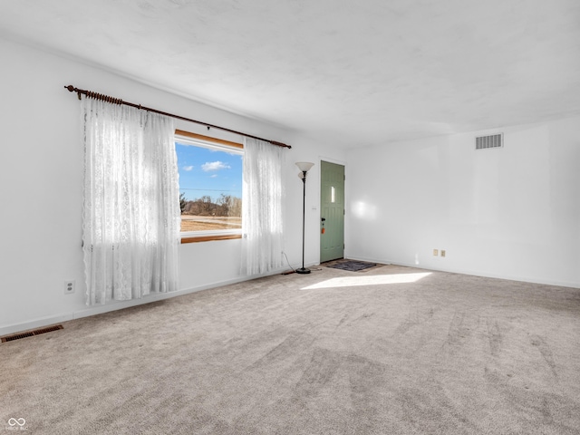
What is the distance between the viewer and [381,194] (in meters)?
6.63

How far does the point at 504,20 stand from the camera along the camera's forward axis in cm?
231

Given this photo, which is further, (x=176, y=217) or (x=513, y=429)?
(x=176, y=217)

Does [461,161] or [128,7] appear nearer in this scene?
[128,7]

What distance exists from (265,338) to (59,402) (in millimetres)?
1447

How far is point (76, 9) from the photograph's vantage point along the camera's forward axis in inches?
89.6

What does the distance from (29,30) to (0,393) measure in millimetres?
2733

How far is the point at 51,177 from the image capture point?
2932 mm

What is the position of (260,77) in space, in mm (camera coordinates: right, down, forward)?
(-323, -1536, 3385)

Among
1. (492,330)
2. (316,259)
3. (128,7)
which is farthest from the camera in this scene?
(316,259)

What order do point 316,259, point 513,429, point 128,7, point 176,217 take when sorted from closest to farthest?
point 513,429 < point 128,7 < point 176,217 < point 316,259

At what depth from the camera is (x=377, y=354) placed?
240cm

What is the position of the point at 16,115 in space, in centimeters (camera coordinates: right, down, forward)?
(-243, -91, 274)

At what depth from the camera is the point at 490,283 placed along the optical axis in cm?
484

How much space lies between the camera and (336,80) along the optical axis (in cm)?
343

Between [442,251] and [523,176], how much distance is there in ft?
5.85

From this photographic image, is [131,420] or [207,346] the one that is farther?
[207,346]

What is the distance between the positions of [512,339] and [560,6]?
2603mm

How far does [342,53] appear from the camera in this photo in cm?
284

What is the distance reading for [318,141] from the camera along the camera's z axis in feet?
20.8

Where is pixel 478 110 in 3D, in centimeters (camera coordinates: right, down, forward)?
(265, -152, 436)

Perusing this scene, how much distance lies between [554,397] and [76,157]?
14.0ft

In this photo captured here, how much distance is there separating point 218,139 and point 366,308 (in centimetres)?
303
